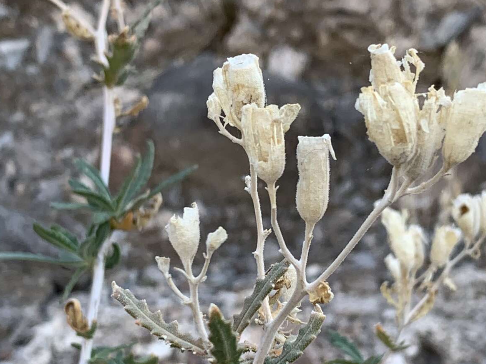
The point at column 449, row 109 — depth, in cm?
Around 17.0cm

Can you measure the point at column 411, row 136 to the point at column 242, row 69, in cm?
Around 3.5cm

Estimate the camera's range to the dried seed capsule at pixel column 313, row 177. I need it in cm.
Around 16.8cm

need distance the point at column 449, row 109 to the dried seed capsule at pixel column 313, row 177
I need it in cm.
Around 3.0cm

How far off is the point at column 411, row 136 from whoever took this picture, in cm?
Around 16.4cm

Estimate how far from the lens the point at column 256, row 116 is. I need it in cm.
Around 16.5cm

